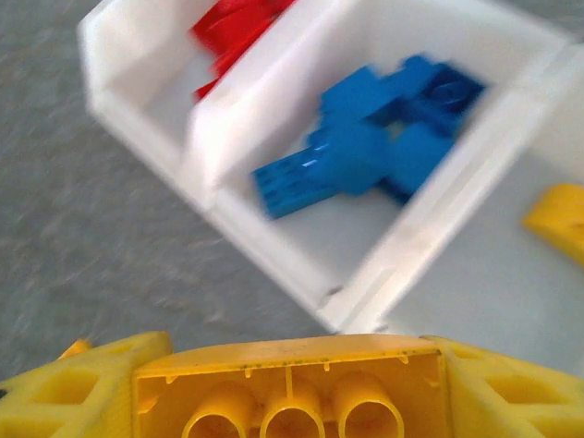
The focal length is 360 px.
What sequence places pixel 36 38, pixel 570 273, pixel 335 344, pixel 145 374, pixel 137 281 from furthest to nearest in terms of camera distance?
1. pixel 36 38
2. pixel 137 281
3. pixel 570 273
4. pixel 335 344
5. pixel 145 374

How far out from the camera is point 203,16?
0.926 ft

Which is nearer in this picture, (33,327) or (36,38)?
(33,327)

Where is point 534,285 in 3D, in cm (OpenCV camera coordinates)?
(14.4, 4.0, 21.2)

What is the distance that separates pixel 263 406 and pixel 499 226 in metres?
0.202

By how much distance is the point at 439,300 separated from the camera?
0.717 ft

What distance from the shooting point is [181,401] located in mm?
80

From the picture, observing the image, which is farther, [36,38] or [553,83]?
[36,38]

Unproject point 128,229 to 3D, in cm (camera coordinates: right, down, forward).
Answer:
(-12.3, 0.8, 27.3)

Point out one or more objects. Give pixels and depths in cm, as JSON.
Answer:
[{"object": "yellow lego", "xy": [560, 220], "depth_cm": 20.6}, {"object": "blue legos", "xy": [375, 146], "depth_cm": 21.2}]

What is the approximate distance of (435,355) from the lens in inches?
3.04

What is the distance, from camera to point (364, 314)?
0.174 m

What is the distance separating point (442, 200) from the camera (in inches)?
6.20

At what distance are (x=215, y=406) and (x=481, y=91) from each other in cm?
21.2

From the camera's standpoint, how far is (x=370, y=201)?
0.242 m

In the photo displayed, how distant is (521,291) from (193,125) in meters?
0.214

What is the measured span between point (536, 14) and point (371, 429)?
31.6 centimetres

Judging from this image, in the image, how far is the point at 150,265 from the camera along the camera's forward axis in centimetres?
26.2
